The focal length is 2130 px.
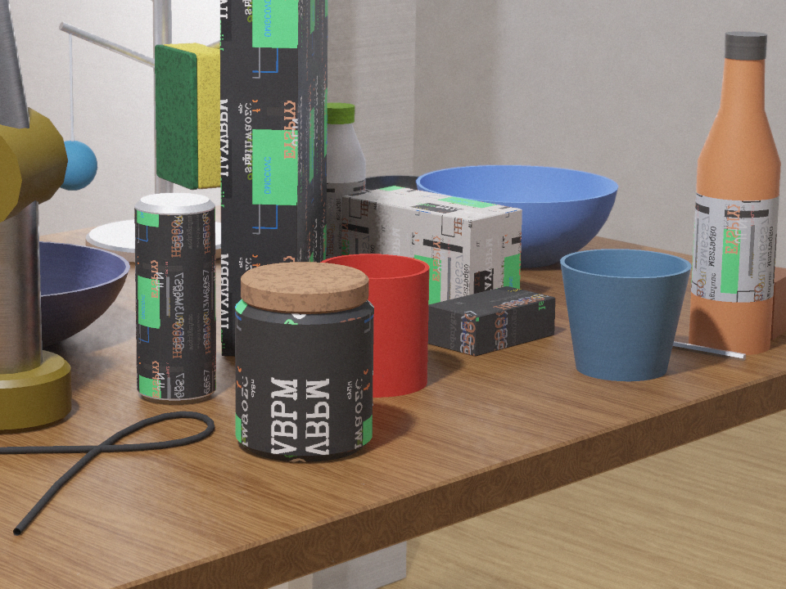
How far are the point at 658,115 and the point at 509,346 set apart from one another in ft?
9.470

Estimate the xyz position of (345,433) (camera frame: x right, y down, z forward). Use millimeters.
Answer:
(-29, 85, 1296)

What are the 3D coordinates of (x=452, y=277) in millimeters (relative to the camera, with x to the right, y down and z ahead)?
(46, -13, 1643)

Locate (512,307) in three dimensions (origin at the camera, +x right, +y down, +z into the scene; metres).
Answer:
(0.087, 0.009, 1.559)

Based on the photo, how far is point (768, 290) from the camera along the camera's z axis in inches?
61.07

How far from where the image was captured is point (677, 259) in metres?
1.511

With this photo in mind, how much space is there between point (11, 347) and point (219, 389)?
16.1 centimetres

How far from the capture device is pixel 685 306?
1694 millimetres

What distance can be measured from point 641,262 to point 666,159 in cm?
291.1

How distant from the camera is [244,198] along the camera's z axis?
1.500 meters

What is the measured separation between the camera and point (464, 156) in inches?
172.54

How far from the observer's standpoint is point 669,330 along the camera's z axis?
1.479 meters

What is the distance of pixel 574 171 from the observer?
6.230ft

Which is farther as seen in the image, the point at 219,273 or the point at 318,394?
the point at 219,273

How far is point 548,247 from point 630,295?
1.095 feet

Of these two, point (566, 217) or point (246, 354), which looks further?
point (566, 217)

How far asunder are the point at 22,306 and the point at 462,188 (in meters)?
0.642

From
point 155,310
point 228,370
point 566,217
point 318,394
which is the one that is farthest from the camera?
point 566,217

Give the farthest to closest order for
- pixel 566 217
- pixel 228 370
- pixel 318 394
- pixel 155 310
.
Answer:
pixel 566 217
pixel 228 370
pixel 155 310
pixel 318 394

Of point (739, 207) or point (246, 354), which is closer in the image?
point (246, 354)

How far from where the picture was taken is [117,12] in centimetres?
281.2

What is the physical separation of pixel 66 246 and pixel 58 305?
0.520ft

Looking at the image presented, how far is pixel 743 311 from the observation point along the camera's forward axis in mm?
1544
